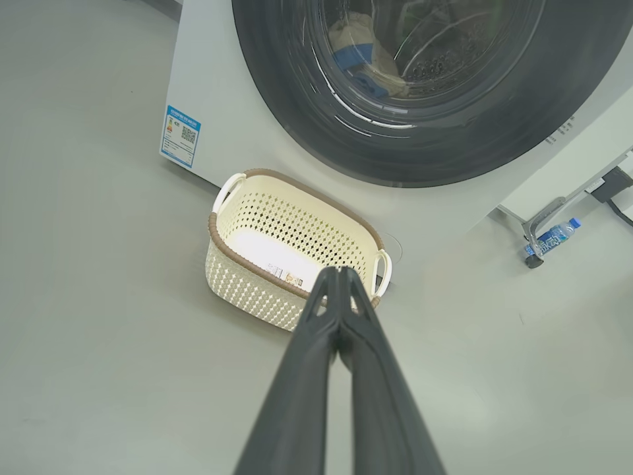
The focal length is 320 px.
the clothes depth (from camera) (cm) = 55.7
